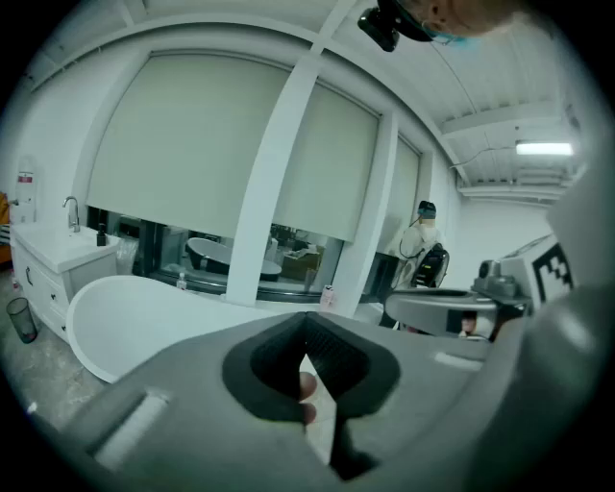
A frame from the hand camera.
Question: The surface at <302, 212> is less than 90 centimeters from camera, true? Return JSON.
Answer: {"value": false}

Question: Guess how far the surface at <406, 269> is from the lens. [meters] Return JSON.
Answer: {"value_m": 1.091}

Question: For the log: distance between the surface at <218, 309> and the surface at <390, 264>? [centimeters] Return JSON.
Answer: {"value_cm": 194.5}

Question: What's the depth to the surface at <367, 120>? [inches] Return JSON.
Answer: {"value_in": 46.8}

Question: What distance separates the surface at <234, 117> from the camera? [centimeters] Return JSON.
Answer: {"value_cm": 77.7}

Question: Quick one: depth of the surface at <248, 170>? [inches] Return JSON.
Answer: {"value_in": 35.4}

